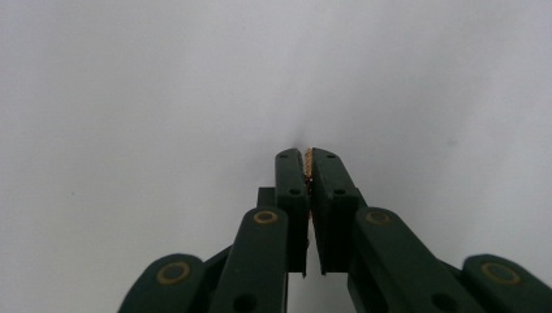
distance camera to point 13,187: 12 centimeters
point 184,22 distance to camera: 11 centimeters
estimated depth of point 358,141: 12 centimeters
